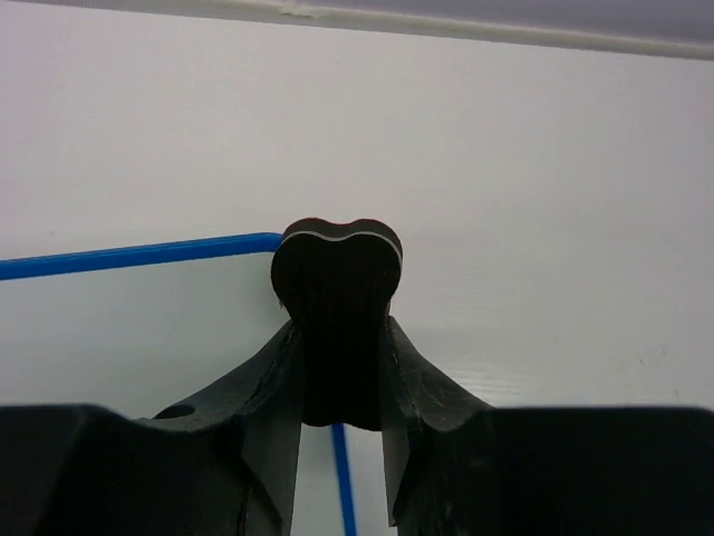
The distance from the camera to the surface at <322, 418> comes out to 15 centimetres.
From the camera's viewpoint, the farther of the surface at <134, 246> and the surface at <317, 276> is the surface at <134, 246>.
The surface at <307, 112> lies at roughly 35 centimetres from the camera.
